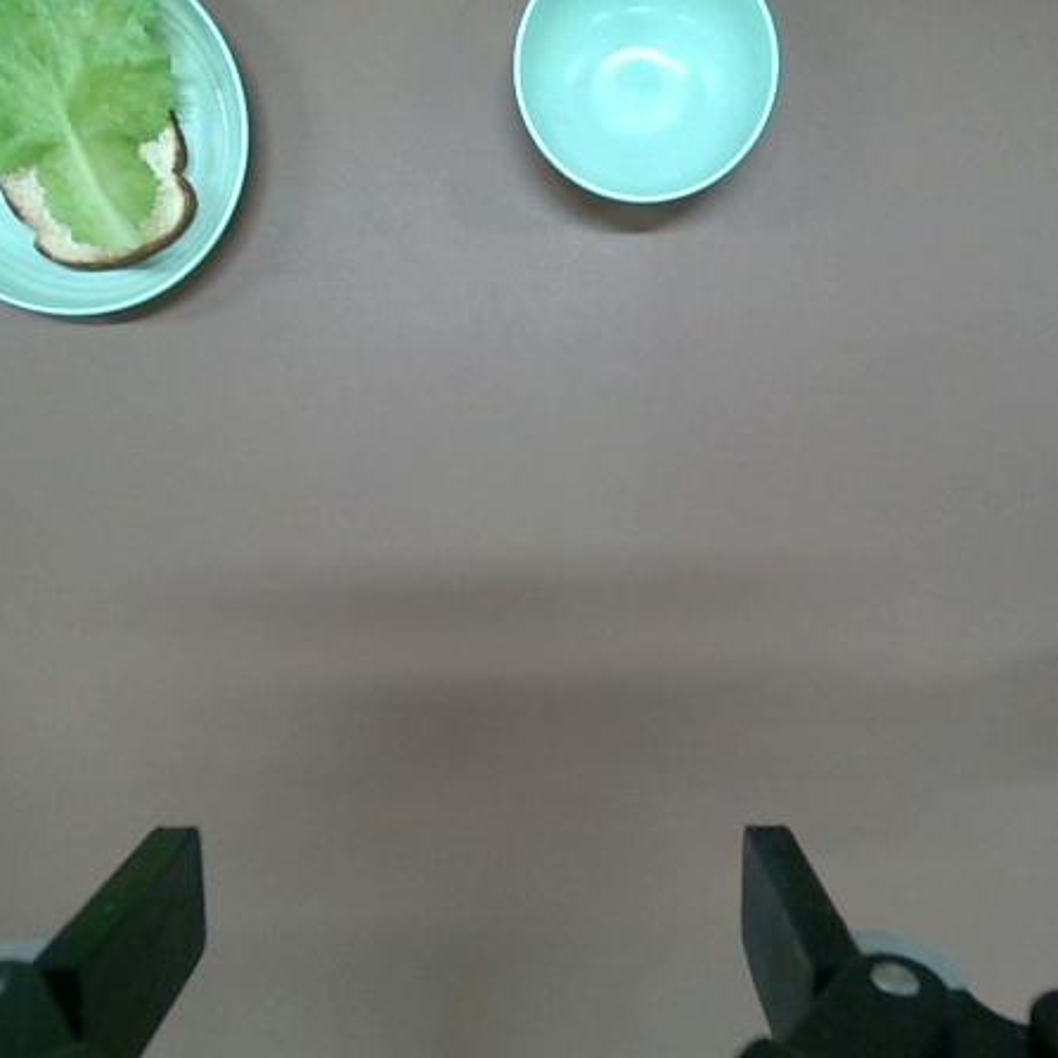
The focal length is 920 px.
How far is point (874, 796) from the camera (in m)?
0.576
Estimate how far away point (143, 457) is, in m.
0.542
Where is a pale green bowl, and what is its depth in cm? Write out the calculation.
Position in the image: (649, 39)
Opposite edges: (514, 65), (777, 65)
Size in the image = 777 - 514 = 263 px
True size ≈ 13.6 cm
Distance from the camera = focal length × true size / size in the image = 920 × 13.6 / 263 = 47.6 cm
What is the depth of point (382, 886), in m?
0.579
